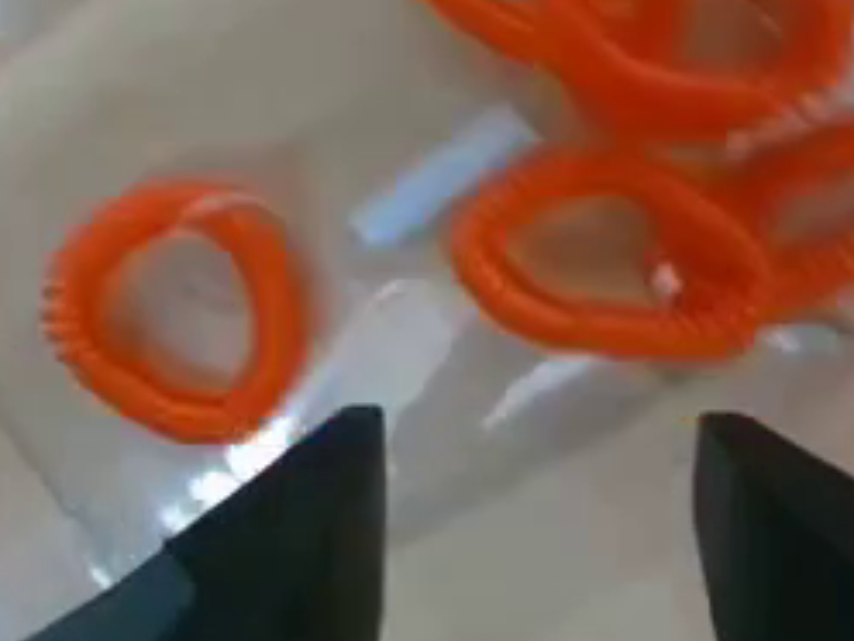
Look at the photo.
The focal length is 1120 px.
### How wide is the orange coil @ column 201, row 418, so I know how far to open the claw, in cm? Roughly is fine.
5

### For this image, determine the depth of the orange coil @ column 201, row 418. Measure in cm. Roughly is fine.
22

